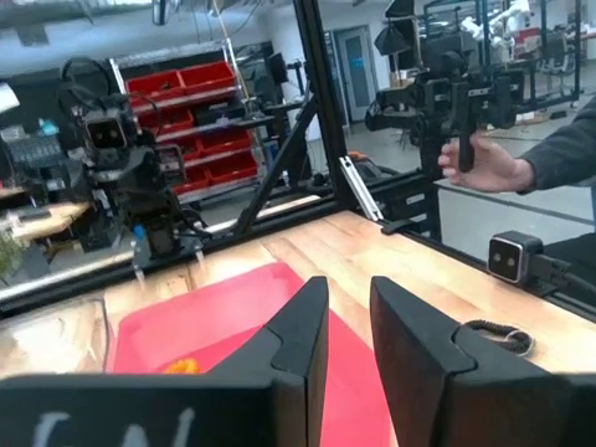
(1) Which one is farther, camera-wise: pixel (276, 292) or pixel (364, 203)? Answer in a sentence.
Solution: Of pixel (276, 292) and pixel (364, 203), the more remote from the camera is pixel (364, 203).
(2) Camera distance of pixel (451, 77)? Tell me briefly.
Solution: Looking through the camera, pixel (451, 77) is about 71.7 centimetres away.
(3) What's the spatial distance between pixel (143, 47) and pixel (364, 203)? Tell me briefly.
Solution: Straight-line distance, pixel (143, 47) to pixel (364, 203): 428.4 centimetres.
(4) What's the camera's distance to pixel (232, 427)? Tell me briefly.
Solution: From the lens, pixel (232, 427) is about 3.5 centimetres away.
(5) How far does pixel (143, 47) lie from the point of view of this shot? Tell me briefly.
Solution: The photo places pixel (143, 47) at a depth of 425.4 centimetres.
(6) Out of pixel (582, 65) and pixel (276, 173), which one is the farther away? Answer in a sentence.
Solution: Comparing how far pixel (582, 65) and pixel (276, 173) are from the camera, the farther is pixel (582, 65).
